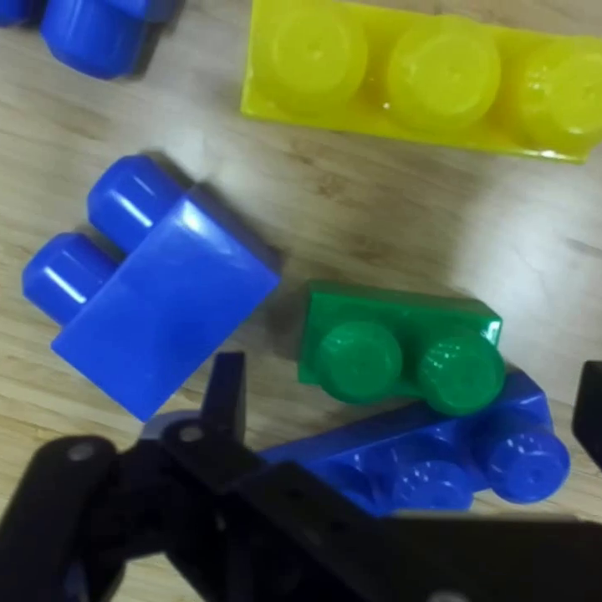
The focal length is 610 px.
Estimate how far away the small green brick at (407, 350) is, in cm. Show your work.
True span ≈ 6.1 cm
Edge pixels: (300, 337), (504, 363)
Span in pixels = √((504 − 300)² + (363 − 337)²) = 206 px
Distance = focal length × true span / span in pixels = 610 × 6.1 / 206 = 18.1 cm
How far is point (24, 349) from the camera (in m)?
0.213
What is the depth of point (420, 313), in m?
0.190
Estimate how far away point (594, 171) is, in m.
0.202
